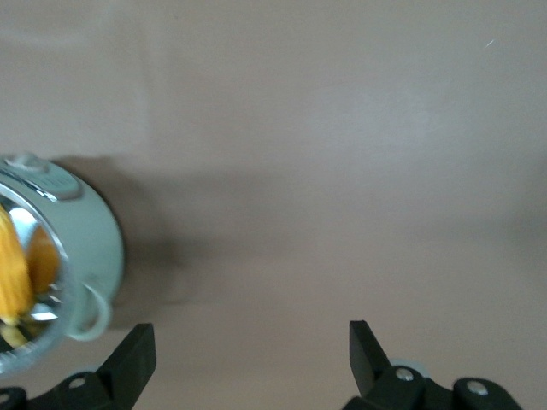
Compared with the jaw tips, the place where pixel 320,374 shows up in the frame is lower.
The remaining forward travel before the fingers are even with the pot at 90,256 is 9 inches.
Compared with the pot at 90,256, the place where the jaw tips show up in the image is lower.
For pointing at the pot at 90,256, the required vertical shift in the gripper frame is down.
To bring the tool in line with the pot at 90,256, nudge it left.
